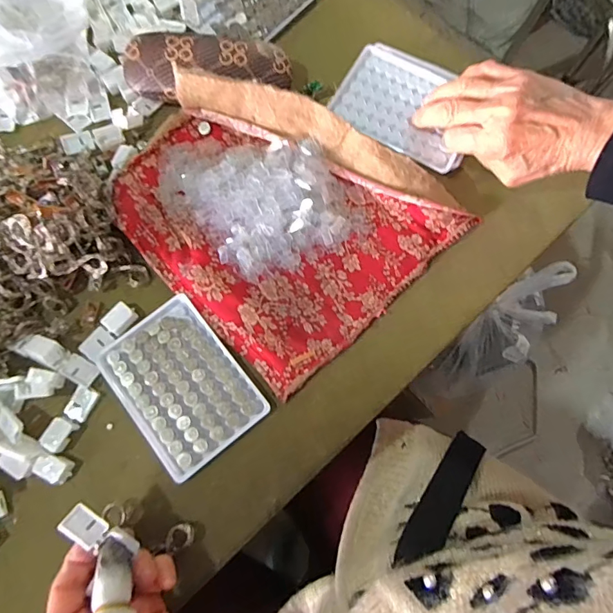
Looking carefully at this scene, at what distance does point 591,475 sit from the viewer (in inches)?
40.92

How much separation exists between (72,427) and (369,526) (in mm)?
274

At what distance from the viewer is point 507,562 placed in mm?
259

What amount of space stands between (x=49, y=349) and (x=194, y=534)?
19.1 cm

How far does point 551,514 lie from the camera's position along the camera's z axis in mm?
397

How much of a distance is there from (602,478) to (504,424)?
241 mm

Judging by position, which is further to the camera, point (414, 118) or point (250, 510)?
point (414, 118)

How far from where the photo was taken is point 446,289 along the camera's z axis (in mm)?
405

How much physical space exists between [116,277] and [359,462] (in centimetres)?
30.0

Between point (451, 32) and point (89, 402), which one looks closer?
point (89, 402)

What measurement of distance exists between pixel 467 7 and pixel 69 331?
4.655 feet

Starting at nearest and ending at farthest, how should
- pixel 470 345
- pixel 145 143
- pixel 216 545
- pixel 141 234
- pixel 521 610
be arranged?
pixel 521 610 → pixel 216 545 → pixel 141 234 → pixel 145 143 → pixel 470 345

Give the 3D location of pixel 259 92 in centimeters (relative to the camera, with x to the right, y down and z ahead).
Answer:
(-4.3, -19.3, 40.4)

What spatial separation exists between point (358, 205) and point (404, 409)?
1.934ft

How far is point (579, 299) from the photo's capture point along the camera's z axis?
1132 millimetres

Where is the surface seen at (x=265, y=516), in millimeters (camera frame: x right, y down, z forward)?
(-32, 166, 354)

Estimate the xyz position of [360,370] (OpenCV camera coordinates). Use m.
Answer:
(0.046, 0.055, 0.383)

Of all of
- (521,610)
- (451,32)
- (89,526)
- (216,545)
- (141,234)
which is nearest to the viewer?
(521,610)

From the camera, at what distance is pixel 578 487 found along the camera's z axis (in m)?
1.030

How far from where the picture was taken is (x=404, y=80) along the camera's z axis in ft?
1.441

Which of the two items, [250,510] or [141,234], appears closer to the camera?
[250,510]

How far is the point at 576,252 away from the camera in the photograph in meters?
1.227

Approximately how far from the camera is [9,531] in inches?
13.96
